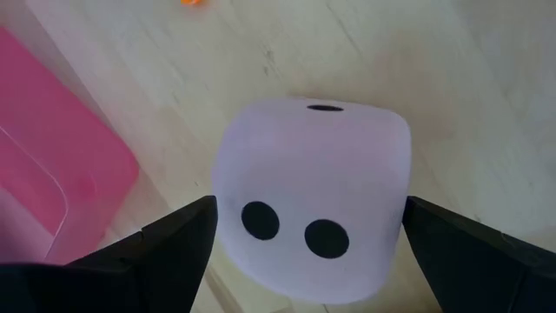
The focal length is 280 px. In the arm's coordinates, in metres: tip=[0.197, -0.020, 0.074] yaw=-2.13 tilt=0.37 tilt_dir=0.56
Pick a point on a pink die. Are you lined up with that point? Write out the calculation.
Pink die: pixel (311, 200)
Where the gripper would land: (312, 199)
Error right in the image ≈ -0.001 m
Error up in the image ≈ -0.001 m
Image right, in the arm's axes = (cos(yaw), sin(yaw)) = (cos(-2.13), sin(-2.13)) = (-0.531, -0.848)
Image up, in the arm's axes = (-sin(yaw), cos(yaw)) = (0.848, -0.531)
Move = error right * image right + error up * image up = -0.001 * (-0.531, -0.848) + (-0.001) * (0.848, -0.531) = (0.000, 0.001) m
Target = tip + move = (0.197, -0.020) + (0.000, 0.001) = (0.197, -0.019) m
Distance to move = sqrt(0.000^2 + 0.001^2) = 0.001 m
Lined up (within 0.02 m)? 0.001 < 0.02, so yes
